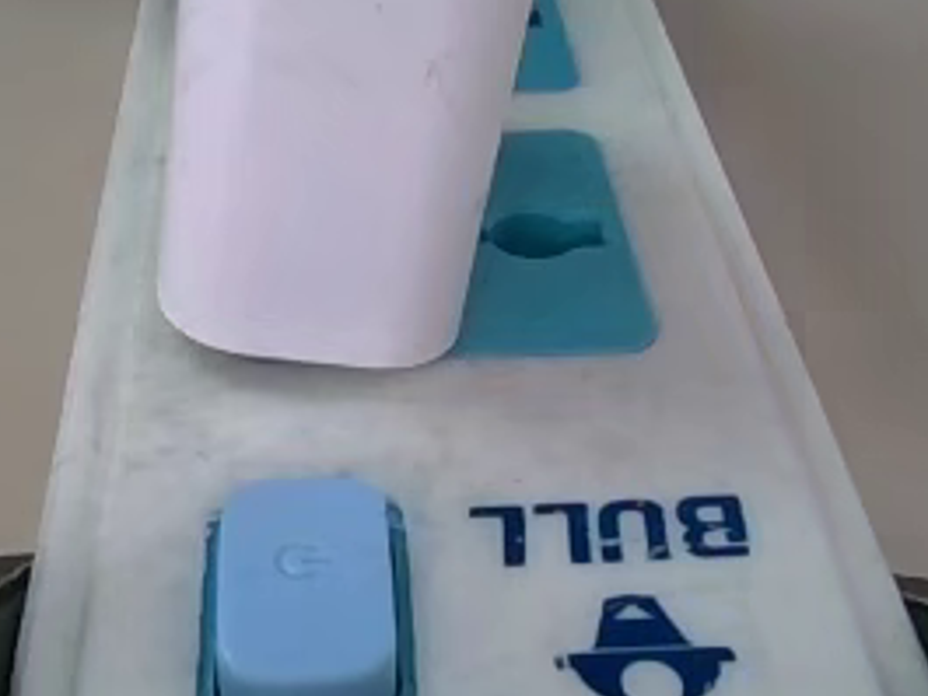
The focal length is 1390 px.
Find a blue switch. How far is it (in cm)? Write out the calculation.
Location: (299, 638)
Opposite edges: (211, 608), (397, 608)
Apparent size = 397 − 211 = 186 px
Real size ≈ 1.1 cm
Depth = focal length × real size ÷ apparent size = 1390 × 1.1 ÷ 186 = 8.2 cm
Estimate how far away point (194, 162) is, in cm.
8.9
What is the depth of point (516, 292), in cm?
10.4
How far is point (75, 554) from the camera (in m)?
0.087
